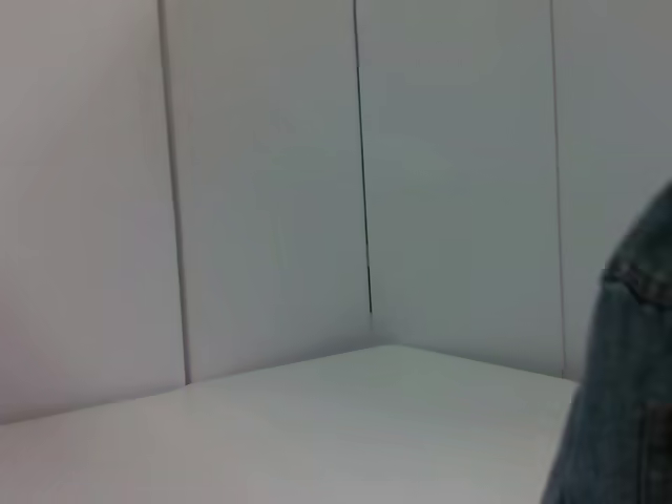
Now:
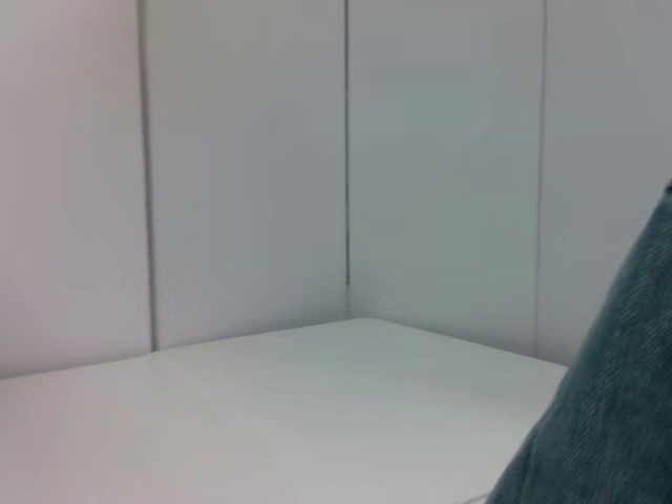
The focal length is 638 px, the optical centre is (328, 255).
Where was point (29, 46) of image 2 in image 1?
[63, 94]
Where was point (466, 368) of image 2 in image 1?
[498, 390]
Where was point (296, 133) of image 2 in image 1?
[316, 166]
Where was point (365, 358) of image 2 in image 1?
[397, 384]
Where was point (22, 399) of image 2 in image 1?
[67, 436]
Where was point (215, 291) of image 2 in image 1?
[243, 323]
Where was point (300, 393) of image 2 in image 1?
[339, 420]
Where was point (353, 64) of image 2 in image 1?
[367, 98]
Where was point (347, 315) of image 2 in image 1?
[370, 342]
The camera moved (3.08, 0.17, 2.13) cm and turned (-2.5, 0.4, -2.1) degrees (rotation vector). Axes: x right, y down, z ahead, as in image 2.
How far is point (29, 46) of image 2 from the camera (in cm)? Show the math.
In image 1: (63, 94)
Lens distortion: small
With the camera's turn undone = (63, 94) rotated by (2.5, -0.4, 2.1) degrees = (61, 54)
Shift in x = 61 − 29 = 32 px
Pixels from centre = 61 − 328 = -267 px
Depth = (focal length × move right − pixels from centre × move ahead) / shift = (638 × 3.08 − (-267) × 2.13) / 32 = (1965.04 − (-568.71)) / 32 = 2533.75 / 32 = 79.2 cm
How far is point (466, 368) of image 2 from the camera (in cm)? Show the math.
In image 1: (498, 390)
Lens distortion: small
With the camera's turn undone = (498, 390) rotated by (2.5, -0.4, 2.1) degrees = (487, 367)
Shift in x = 487 − 466 = 21 px
Pixels from centre = 487 − 328 = 159 px
Depth = (focal length × move right − pixels from centre × move ahead) / shift = (638 × 3.08 − 159 × 2.13) / 21 = (1965.04 − 338.67) / 21 = 1626.37 / 21 = 77.4 cm
